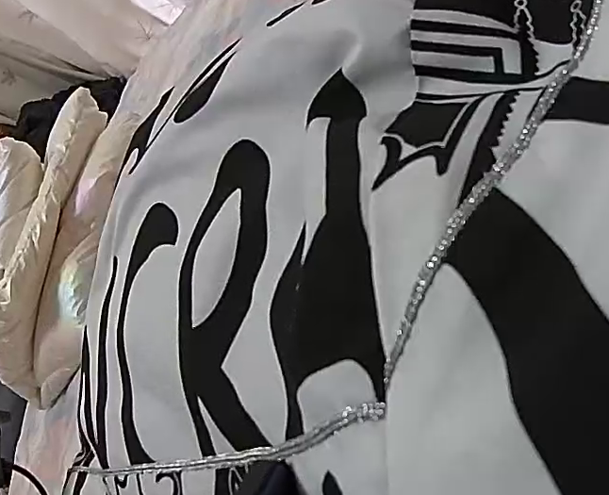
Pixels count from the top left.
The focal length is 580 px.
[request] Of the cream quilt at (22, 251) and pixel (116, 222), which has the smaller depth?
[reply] pixel (116, 222)
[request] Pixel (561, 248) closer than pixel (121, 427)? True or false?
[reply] true
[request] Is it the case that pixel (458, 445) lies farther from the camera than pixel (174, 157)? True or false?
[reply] false
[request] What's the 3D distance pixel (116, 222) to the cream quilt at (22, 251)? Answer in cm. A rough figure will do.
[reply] 33cm
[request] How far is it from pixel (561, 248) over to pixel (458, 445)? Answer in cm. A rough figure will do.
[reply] 3cm
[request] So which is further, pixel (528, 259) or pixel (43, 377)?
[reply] pixel (43, 377)
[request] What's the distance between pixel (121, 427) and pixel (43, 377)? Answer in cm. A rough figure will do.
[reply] 49cm
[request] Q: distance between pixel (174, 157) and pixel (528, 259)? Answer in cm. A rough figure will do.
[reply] 15cm
